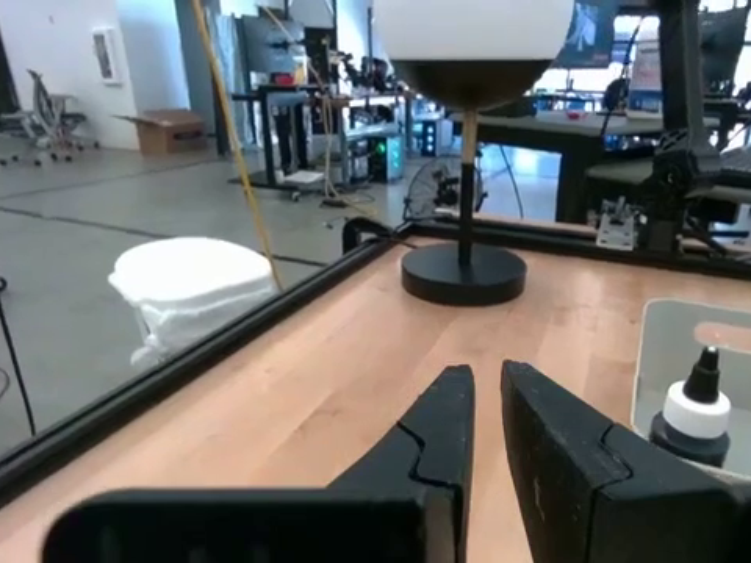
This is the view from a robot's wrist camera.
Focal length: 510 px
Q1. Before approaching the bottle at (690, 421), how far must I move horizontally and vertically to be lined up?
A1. It needs 4.2 in to the right and 3.3 in down.

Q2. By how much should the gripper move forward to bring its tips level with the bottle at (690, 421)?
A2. About 4.0 in, forward only.

